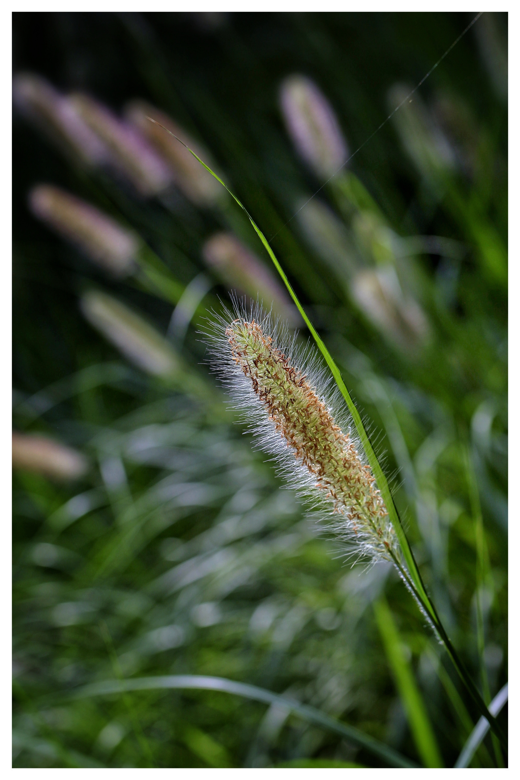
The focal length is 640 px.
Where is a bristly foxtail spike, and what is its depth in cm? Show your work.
Pixel: (302, 425)
Opposite edges: (234, 301), (391, 561)
Apparent size = √((391 − 234)² + (561 − 301)²) = 304 px
Actual size ≈ 8.8 cm
Distance from the camera = focal length × actual size / apparent size = 640 × 8.8 / 304 = 18.5 cm
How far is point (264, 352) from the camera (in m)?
0.182
